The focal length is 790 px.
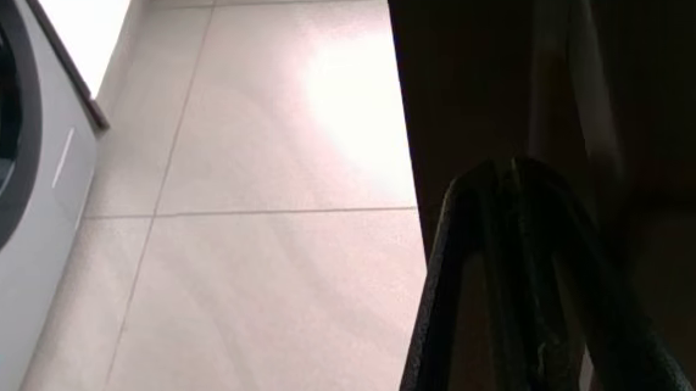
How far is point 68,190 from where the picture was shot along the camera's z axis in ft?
4.731

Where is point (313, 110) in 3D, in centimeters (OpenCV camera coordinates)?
(-7.0, -17.5, 162.7)

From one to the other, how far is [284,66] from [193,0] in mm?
325

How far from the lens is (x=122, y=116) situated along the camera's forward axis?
1684 mm

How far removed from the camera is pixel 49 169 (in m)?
1.371

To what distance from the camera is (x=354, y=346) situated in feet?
4.274

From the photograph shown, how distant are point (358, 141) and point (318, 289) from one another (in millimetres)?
338

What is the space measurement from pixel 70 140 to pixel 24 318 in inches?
13.07

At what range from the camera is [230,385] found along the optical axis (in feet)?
4.190

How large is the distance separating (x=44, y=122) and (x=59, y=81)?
92mm

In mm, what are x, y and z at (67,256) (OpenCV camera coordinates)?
(-485, 107, 1423)

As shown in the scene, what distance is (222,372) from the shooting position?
1293 millimetres

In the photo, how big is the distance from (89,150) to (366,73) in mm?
565

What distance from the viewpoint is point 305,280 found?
138.5 cm

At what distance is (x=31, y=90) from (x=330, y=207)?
531 millimetres

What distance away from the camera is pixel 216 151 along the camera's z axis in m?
1.583

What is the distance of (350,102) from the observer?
5.349ft

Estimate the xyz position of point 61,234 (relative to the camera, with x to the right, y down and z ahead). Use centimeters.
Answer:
(-48.8, 6.8, 140.4)
